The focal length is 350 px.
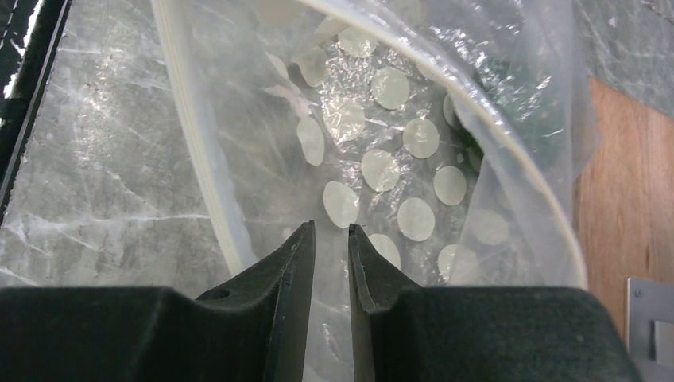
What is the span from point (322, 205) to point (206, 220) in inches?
2.69

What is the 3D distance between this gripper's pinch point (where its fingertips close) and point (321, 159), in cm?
8.0

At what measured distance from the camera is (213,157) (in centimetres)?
19.3

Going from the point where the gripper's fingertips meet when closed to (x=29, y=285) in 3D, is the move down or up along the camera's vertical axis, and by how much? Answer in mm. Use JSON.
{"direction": "down", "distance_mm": 27}

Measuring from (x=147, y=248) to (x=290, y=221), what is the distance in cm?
7.7

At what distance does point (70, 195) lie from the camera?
0.17 metres

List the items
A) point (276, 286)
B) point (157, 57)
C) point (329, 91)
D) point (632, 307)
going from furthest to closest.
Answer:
point (632, 307) → point (329, 91) → point (157, 57) → point (276, 286)

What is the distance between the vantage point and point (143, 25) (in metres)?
0.19

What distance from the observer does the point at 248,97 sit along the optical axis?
0.21 meters

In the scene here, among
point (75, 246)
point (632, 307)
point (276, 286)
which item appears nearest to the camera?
point (276, 286)

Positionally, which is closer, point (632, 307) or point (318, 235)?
point (318, 235)

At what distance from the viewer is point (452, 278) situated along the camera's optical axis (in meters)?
0.25

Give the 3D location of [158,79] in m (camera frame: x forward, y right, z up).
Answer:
(0.190, -0.102, 0.060)

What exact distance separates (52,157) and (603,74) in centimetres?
44.8

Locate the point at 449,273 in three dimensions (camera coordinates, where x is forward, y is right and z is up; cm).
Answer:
(24.6, 7.6, -6.0)

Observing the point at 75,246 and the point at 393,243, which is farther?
the point at 393,243

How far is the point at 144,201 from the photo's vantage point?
0.592ft

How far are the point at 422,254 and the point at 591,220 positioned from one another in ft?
0.54

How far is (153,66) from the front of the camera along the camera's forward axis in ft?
0.62

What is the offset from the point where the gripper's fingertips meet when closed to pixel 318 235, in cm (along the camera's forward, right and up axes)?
(6.4, -1.0, -1.0)

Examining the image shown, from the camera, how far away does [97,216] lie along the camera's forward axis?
17.2 cm

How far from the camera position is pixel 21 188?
0.532 ft

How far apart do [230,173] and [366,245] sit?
0.376ft

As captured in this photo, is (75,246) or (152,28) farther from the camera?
(152,28)

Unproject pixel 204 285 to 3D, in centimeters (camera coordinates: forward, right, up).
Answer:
(18.7, -7.5, -5.2)

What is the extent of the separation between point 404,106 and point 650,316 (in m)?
0.29

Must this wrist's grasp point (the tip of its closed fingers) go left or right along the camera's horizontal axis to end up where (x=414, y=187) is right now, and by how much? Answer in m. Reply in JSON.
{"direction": "right", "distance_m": 0.056}
